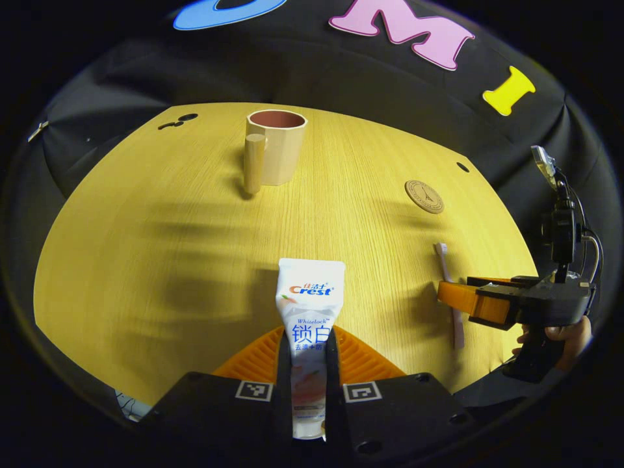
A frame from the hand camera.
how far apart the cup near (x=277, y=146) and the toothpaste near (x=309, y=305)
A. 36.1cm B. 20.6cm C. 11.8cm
B

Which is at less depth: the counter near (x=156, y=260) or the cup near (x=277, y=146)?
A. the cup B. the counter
B

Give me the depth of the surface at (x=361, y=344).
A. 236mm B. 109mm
B

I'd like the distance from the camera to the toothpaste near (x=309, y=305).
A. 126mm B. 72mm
A

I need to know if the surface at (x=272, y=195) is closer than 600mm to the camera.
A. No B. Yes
B

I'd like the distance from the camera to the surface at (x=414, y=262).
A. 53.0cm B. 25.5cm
B

